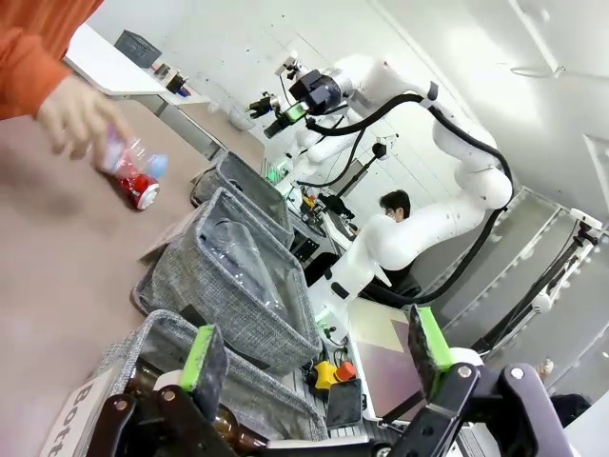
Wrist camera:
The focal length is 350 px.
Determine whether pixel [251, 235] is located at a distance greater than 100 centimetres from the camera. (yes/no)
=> No.
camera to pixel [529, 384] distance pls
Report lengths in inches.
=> 3.1
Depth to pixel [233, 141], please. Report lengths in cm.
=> 200.2
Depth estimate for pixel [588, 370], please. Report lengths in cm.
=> 181.3
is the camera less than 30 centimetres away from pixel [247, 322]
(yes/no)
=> No.
